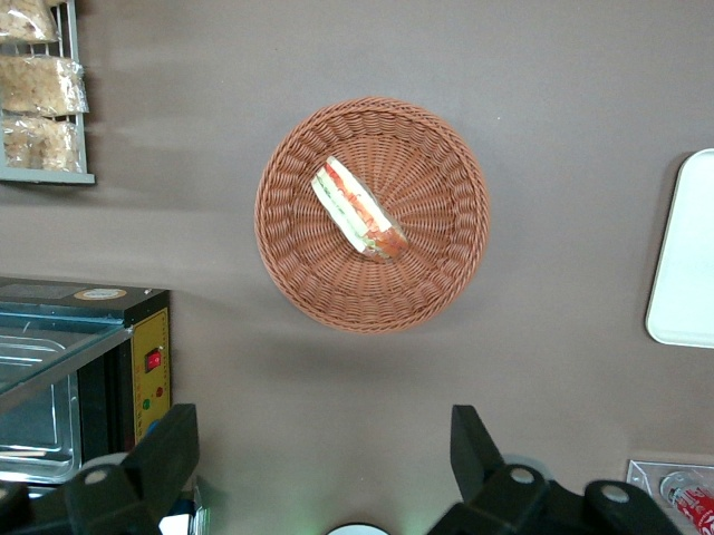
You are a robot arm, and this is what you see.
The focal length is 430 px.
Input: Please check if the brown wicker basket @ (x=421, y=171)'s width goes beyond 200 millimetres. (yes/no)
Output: yes
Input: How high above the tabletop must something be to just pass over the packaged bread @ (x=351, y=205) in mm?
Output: ~133 millimetres
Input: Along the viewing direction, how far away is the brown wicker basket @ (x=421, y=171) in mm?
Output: ~568 millimetres
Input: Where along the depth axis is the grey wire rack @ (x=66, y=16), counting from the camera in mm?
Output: ~558 millimetres
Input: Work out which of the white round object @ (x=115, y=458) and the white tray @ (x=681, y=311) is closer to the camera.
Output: the white round object
